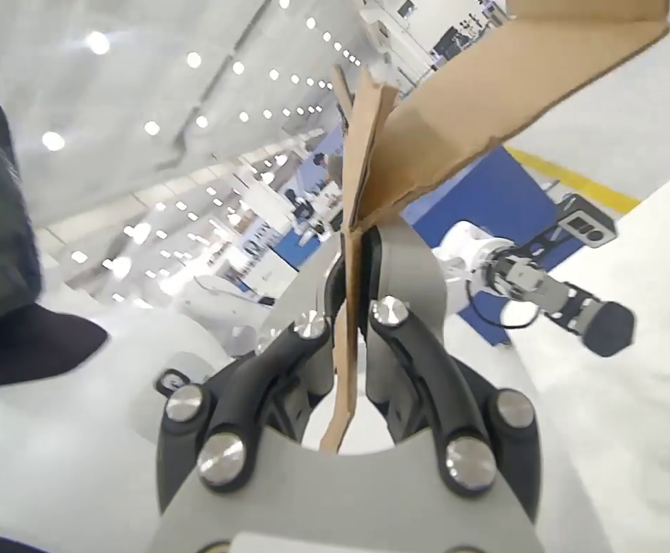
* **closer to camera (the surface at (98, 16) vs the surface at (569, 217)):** surface at (569, 217)
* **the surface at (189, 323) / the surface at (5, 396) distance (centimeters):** 18
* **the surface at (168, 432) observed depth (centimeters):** 7
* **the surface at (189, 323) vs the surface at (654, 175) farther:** surface at (654, 175)
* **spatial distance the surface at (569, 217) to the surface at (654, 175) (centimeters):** 206
